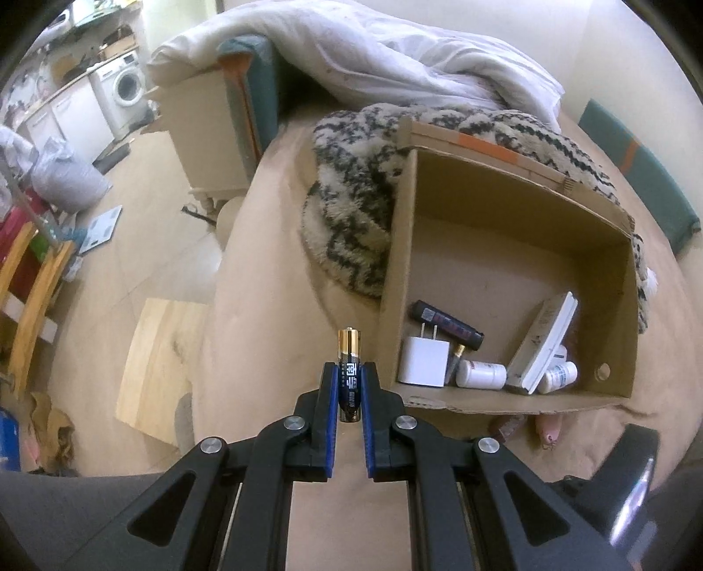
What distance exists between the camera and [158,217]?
0.963m

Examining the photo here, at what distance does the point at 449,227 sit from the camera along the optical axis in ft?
0.919

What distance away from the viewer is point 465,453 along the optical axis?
6.6cm

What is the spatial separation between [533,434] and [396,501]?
0.537 ft

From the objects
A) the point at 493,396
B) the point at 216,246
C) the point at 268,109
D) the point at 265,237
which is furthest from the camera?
the point at 216,246

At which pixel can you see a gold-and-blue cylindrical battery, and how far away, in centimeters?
(349,374), 11.4 centimeters

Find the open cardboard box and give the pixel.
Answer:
(398, 272)

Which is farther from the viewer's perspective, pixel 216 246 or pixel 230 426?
pixel 216 246

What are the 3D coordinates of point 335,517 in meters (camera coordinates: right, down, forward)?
(-0.011, 0.191, 0.180)

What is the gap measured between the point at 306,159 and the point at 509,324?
1.240 ft

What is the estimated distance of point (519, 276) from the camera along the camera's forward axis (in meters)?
0.272

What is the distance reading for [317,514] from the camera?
0.181 meters

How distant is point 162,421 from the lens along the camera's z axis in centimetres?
48.5

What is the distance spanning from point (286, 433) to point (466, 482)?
5.7cm

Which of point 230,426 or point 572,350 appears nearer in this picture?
point 230,426

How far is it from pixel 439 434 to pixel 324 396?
0.043 meters

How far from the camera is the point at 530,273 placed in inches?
10.73

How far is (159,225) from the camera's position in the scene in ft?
3.085

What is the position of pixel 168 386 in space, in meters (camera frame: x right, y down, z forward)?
(-0.433, 0.211, 0.524)
